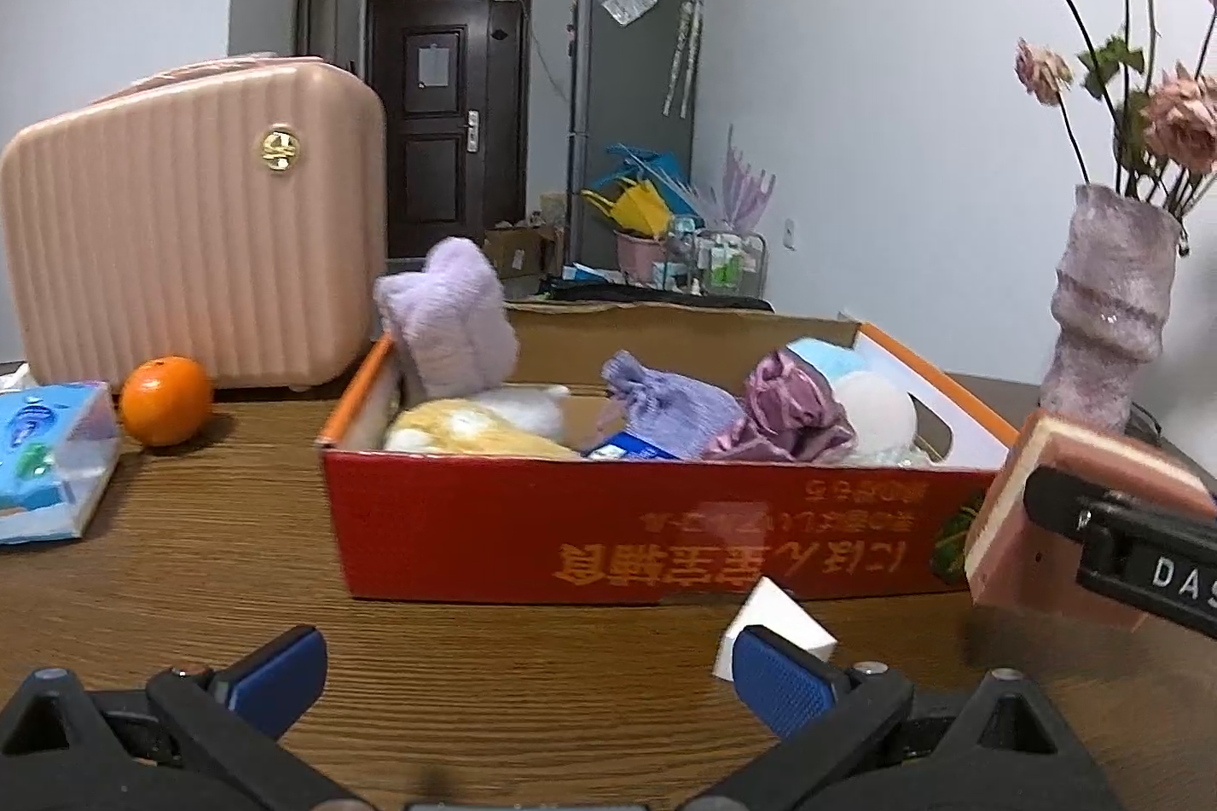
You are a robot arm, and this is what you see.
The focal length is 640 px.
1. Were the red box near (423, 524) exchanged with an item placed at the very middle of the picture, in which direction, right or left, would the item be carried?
left
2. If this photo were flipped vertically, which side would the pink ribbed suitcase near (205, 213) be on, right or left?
left
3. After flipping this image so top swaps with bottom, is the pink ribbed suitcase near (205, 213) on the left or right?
left
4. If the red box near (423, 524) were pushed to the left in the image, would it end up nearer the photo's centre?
no
